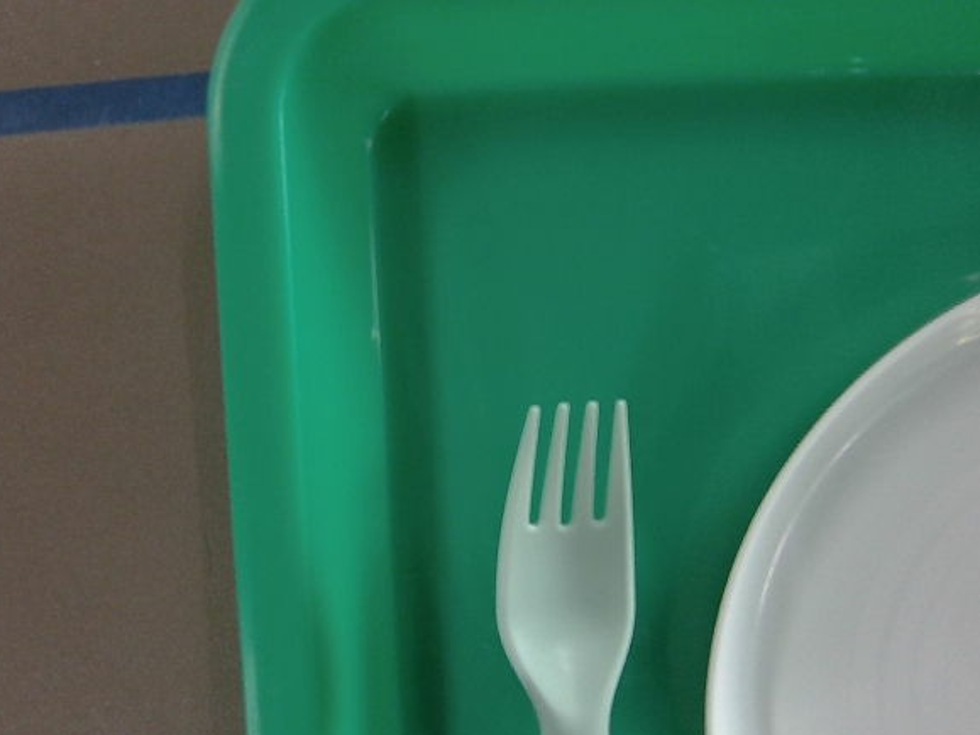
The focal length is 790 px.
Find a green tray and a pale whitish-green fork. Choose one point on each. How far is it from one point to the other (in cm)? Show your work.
Green tray: pixel (689, 209), depth ≈ 17.2 cm
Pale whitish-green fork: pixel (564, 578), depth ≈ 15.0 cm
Difference across the image ≈ 8.1 cm
Depth difference = 17.2 − 15.0 = 2.2 cm
Distance = √(difference across the image² + depth difference²) = √(8.1² + 2.2²) = 8.4 cm
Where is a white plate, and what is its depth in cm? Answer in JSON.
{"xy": [884, 668], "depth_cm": 16.9}
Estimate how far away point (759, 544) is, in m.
0.16
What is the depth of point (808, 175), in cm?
17.0
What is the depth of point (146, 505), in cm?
18.3
